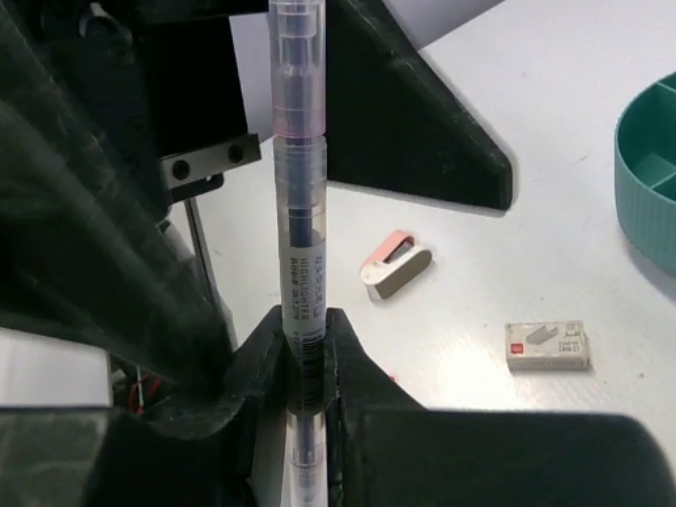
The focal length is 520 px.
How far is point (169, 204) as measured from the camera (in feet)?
0.483

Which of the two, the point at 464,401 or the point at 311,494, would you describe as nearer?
the point at 311,494

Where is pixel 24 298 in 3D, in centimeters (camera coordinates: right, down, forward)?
(-6.1, 0.9, 9.8)

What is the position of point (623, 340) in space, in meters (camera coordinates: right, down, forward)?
(0.202, 0.062, 0.365)

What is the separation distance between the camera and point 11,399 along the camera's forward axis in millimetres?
580

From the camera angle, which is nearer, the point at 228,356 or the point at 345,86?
the point at 228,356

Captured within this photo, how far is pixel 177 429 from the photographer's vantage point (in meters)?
0.064

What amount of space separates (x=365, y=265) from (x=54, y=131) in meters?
0.394

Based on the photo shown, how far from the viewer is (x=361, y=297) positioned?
0.478m

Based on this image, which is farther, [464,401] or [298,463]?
[464,401]

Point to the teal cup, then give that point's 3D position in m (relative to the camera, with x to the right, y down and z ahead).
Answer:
(663,205), at (0.200, -0.029, 0.316)

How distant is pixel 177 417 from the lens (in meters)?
0.071

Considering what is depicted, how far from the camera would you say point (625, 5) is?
586mm

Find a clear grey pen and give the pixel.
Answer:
[297, 179]

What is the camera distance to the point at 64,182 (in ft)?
0.256

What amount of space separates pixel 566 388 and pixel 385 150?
0.290m

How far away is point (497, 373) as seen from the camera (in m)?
0.385

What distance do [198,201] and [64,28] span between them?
1.844 ft
